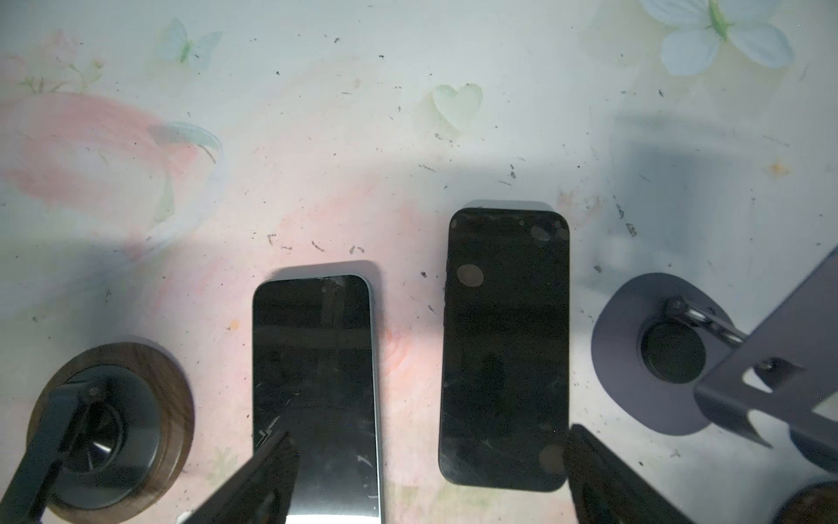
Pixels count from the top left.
### From the camera's view, to reach the black phone at (503,349), which way must the blue-edged phone at (317,385) travel horizontally?
right

### Does the black phone at (503,349) have a width below 0.14 m? (Y/N)
Y

